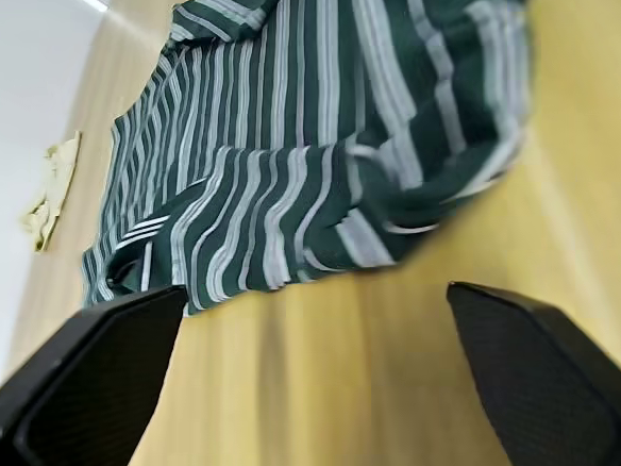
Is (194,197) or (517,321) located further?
(194,197)

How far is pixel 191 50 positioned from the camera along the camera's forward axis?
29.8 cm

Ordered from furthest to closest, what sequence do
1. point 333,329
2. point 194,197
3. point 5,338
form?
point 5,338 > point 194,197 > point 333,329

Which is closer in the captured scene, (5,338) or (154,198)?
(154,198)

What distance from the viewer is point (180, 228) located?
20.8 cm

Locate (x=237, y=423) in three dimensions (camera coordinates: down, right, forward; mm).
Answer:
(93, -36, 151)

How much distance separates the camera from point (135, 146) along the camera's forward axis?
0.342m

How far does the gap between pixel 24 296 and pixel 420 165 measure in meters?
0.641

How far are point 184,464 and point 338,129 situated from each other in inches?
7.57

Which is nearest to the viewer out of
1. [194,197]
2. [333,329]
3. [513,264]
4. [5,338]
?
[513,264]

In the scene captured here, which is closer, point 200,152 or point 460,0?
point 460,0

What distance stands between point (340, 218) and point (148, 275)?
151 millimetres

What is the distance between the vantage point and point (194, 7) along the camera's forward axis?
26.9 cm

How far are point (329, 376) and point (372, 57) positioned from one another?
13.6cm

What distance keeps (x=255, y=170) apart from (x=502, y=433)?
0.158m

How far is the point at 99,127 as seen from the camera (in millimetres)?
482

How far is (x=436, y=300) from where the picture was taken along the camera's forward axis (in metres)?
0.110

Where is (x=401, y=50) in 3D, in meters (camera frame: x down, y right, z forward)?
(-0.073, 0.036, 0.134)

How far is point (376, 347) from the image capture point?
0.391 feet

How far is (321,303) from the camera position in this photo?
139mm

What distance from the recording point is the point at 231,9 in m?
0.246

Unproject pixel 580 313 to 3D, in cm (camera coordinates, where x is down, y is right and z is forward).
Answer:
(2.2, 7.4, 8.7)

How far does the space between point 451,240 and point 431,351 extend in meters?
0.038
